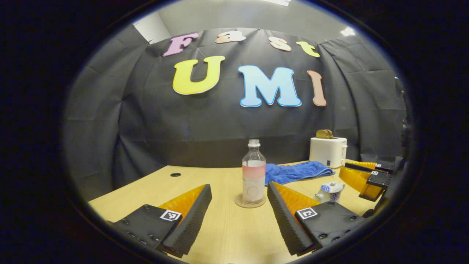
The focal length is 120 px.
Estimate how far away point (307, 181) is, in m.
0.38
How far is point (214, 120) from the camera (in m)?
0.62
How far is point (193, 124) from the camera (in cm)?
60.9
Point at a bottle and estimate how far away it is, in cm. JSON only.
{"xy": [253, 160], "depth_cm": 27.9}
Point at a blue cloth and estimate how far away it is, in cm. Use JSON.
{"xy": [280, 173], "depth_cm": 46.5}
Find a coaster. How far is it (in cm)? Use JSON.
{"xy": [238, 199], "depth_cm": 30.8}
